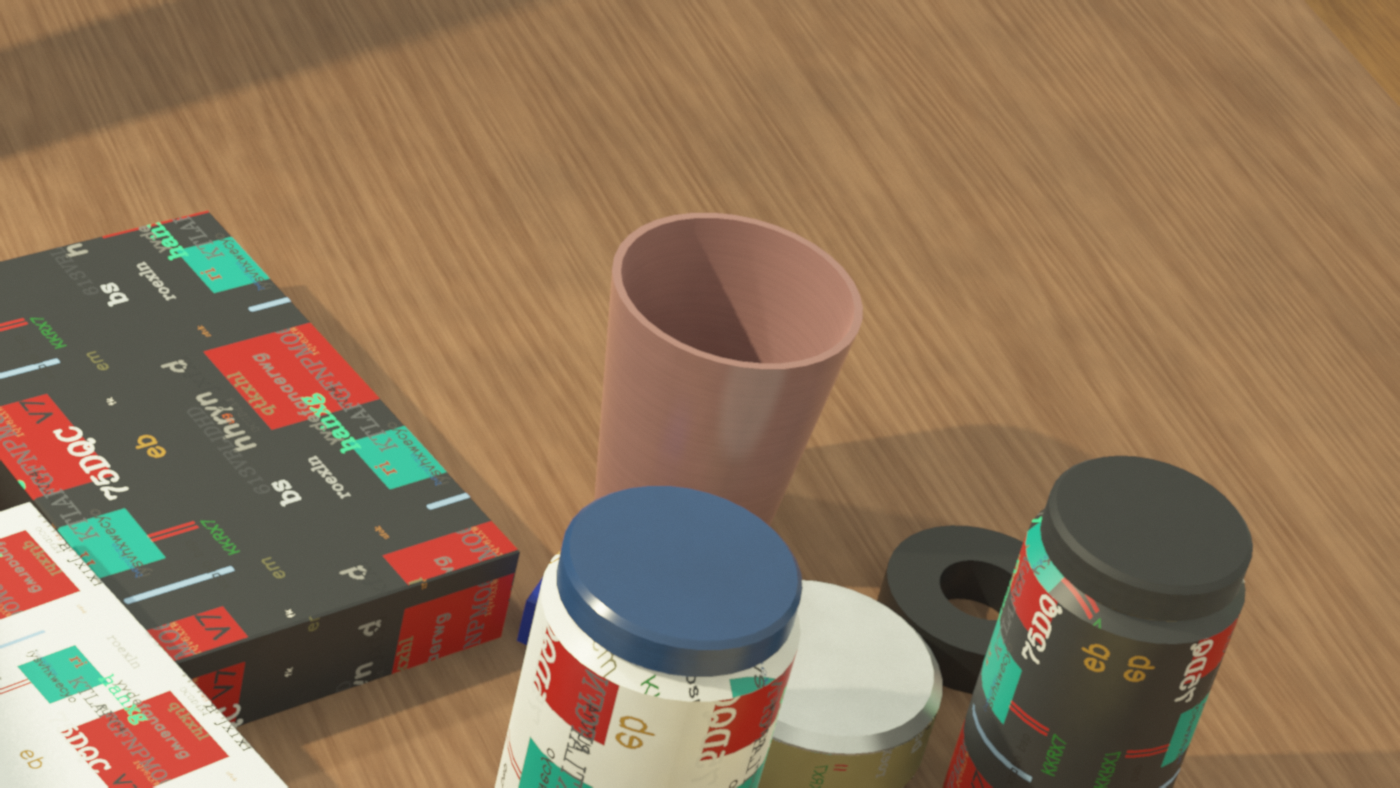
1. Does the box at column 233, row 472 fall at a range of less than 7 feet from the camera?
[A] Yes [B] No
A
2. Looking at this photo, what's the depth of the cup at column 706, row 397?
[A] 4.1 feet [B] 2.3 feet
A
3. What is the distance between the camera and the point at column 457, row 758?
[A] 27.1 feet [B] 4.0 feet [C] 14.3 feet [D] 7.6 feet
B
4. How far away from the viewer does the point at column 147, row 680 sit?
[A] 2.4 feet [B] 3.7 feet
B
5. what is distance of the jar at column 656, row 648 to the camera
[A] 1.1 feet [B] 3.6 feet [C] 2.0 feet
B
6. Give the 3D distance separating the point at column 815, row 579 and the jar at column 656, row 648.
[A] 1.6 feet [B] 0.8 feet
B
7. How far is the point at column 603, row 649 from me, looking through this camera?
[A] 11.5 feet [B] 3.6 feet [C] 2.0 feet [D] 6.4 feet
B
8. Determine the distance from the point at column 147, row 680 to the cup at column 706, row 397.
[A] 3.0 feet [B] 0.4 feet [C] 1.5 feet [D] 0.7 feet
D
